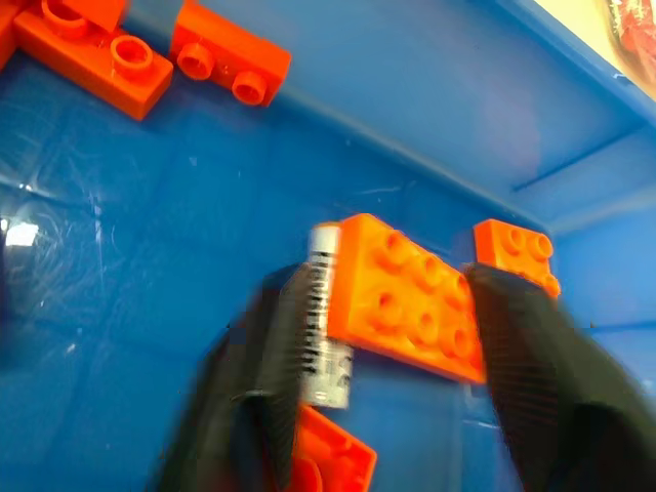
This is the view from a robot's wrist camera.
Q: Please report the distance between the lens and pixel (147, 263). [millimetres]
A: 100
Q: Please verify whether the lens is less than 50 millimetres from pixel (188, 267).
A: no
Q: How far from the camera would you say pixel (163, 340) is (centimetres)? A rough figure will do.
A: 10
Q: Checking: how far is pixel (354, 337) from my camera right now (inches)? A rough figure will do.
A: 4
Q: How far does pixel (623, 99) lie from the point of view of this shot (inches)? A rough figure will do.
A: 5
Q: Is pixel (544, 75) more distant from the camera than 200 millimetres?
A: no
